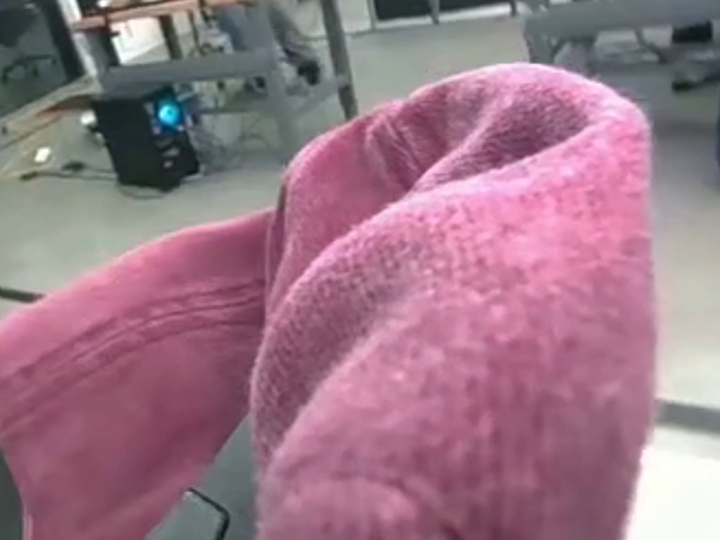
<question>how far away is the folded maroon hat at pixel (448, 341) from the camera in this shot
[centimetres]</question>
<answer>The folded maroon hat at pixel (448, 341) sits about 6.4 cm away.</answer>
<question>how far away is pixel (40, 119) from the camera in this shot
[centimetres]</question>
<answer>Pixel (40, 119) sits about 510.1 cm away.</answer>
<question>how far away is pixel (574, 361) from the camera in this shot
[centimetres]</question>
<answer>Pixel (574, 361) sits about 6.4 cm away.</answer>
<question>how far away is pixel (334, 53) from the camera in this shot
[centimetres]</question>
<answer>Pixel (334, 53) sits about 373.7 cm away.</answer>
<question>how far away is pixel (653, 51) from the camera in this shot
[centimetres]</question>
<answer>Pixel (653, 51) sits about 296.8 cm away.</answer>
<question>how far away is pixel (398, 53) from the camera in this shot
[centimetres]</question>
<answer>Pixel (398, 53) sits about 466.0 cm away.</answer>
